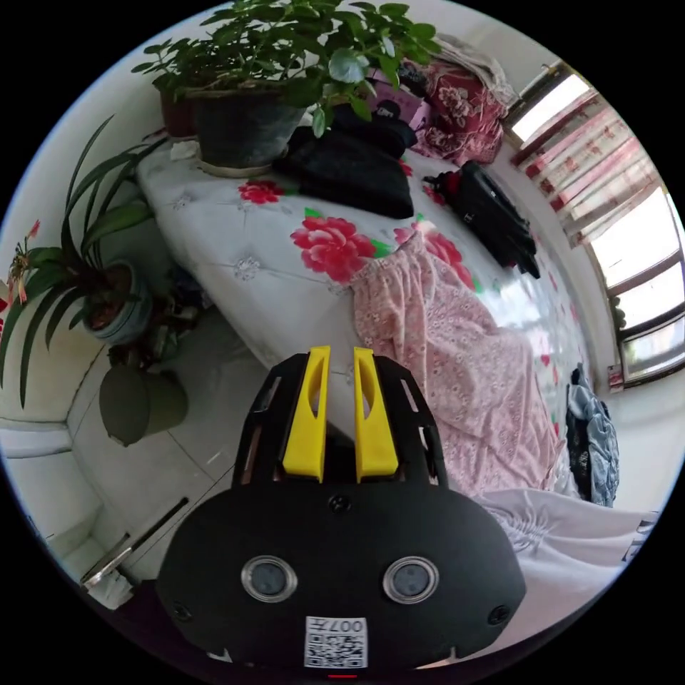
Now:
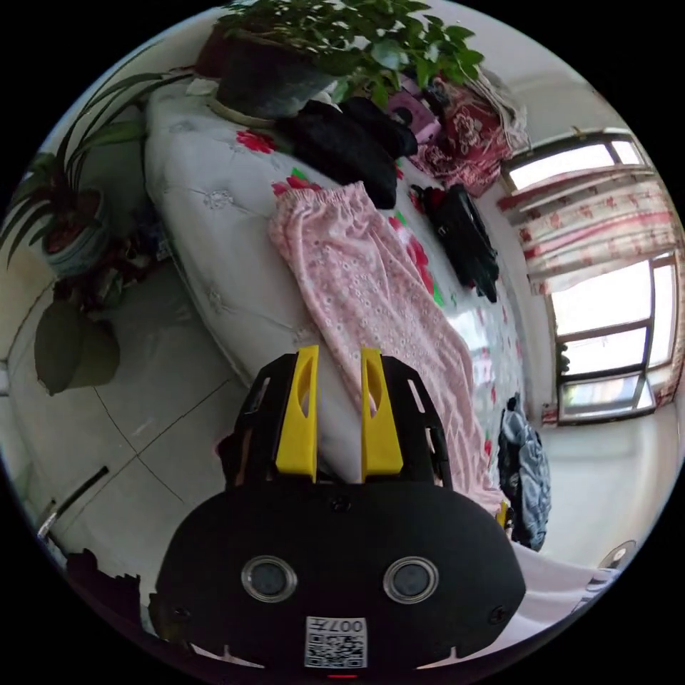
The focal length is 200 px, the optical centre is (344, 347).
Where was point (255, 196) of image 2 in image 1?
[281, 254]
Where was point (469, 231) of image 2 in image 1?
[495, 209]
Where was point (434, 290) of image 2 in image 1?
[475, 285]
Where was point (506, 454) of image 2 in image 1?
[574, 432]
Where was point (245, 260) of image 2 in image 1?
[290, 320]
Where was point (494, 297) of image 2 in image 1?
[537, 271]
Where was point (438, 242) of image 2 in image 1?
[467, 230]
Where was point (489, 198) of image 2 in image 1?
[501, 159]
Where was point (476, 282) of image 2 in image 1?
[515, 260]
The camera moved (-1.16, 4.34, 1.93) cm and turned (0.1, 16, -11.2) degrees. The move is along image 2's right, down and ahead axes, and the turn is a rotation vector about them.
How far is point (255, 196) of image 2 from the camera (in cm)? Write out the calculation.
Match in image 1: (281, 254)
Lens distortion: too large to triangulate
Depth by eye: about 19.2 cm
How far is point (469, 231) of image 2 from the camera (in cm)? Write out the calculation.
Match in image 1: (495, 209)
Lens distortion: too large to triangulate
Depth by eye: about 44.5 cm
